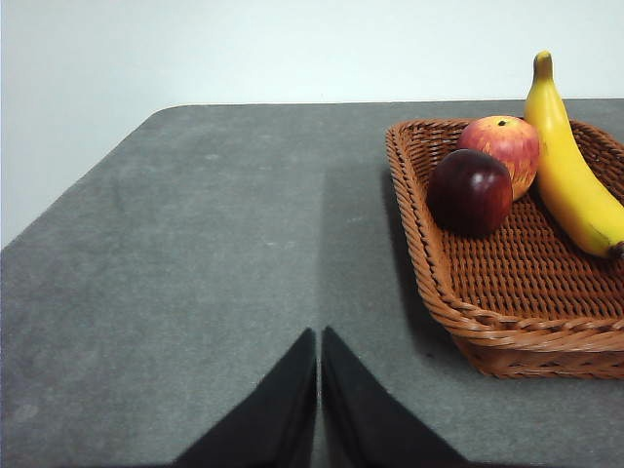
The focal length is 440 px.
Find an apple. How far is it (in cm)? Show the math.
Position in the image: (502, 145)
Edge pixels: (478, 119), (535, 174)
Size in pixels = √((535 - 478)² + (174 - 119)²) = 79 px
Physical size ≈ 6.6 cm
Depth = focal length · physical size / size in pixels = 440 · 6.6 / 79 = 36.8 cm
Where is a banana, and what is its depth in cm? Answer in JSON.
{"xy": [565, 165], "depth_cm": 35.8}
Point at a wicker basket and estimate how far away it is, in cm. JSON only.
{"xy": [458, 312], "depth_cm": 20.9}
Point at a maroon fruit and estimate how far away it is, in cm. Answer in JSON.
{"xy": [470, 193], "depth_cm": 32.2}
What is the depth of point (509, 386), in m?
0.246
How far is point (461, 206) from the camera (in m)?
0.328
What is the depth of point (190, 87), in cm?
68.1
